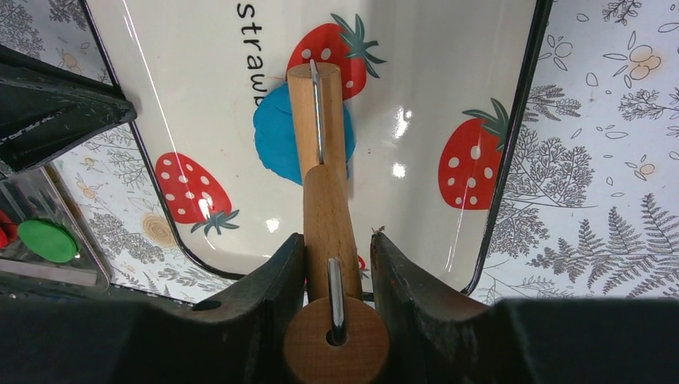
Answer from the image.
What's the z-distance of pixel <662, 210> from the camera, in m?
0.220 meters

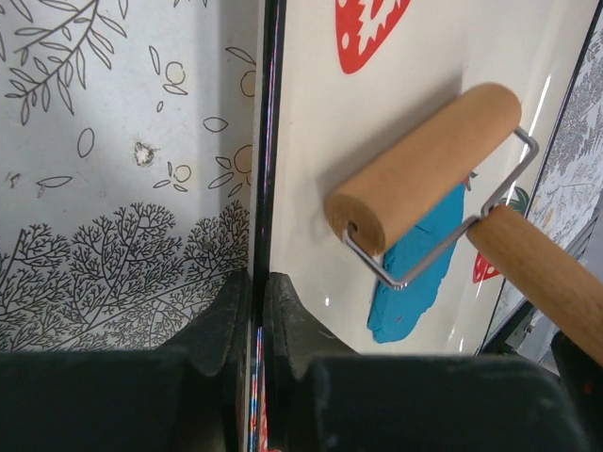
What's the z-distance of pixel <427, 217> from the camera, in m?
0.229 meters

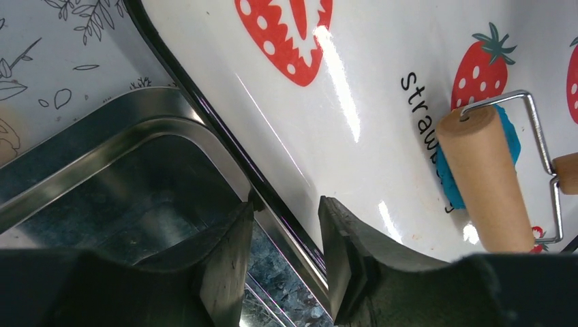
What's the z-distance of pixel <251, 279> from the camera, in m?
0.164 meters

